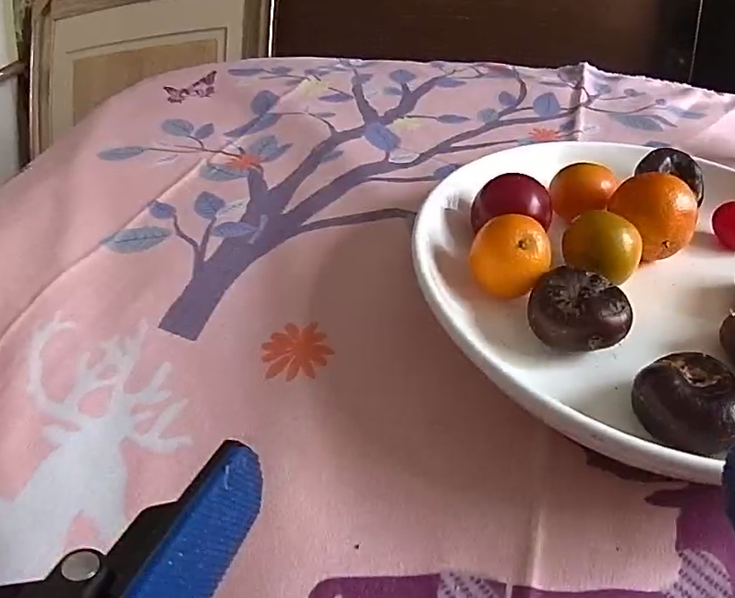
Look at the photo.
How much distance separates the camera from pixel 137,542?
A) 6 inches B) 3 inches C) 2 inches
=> B
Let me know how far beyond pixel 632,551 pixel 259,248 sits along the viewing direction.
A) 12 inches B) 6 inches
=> B
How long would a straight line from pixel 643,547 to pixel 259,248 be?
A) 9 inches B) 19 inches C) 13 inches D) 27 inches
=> A
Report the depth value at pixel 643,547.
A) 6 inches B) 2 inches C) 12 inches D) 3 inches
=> A
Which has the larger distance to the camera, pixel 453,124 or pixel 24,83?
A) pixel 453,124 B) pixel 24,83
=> B
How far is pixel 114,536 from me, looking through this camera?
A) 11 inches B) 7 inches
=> B
